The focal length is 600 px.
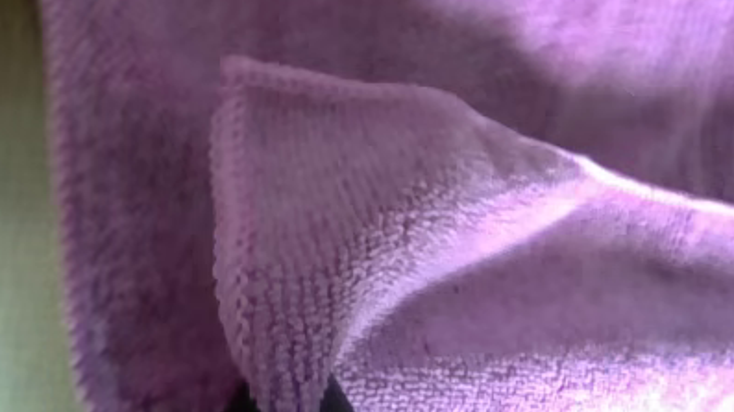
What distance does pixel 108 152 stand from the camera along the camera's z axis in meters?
0.124

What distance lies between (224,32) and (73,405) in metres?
0.104

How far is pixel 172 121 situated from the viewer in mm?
129

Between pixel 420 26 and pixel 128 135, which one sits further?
pixel 420 26

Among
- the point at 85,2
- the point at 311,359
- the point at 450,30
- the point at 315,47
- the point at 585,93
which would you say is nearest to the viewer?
the point at 311,359

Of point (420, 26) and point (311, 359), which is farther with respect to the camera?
point (420, 26)

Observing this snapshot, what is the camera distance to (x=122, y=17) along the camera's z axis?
0.390 feet

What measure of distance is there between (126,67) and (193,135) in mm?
21

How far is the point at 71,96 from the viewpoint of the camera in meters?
0.117

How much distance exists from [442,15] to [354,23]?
2.9cm

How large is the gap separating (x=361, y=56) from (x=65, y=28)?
0.246 ft

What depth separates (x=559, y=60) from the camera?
20.3 centimetres

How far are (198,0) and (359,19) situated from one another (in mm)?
44

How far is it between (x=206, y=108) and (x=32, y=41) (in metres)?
0.039

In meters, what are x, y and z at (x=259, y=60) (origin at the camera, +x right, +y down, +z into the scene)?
(-0.026, -0.035, 0.142)

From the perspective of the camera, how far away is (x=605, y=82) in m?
0.222

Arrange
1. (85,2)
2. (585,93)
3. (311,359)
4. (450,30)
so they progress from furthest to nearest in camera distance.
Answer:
(585,93), (450,30), (85,2), (311,359)

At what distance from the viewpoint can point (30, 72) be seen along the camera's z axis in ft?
0.370

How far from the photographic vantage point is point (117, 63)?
120 mm

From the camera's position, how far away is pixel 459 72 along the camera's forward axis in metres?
0.181

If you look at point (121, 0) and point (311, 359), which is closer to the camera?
point (311, 359)

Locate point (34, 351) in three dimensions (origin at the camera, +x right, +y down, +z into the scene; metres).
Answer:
(-0.081, 0.036, 0.138)

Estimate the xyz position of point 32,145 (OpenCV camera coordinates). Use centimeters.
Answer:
(-7.1, -1.3, 11.9)
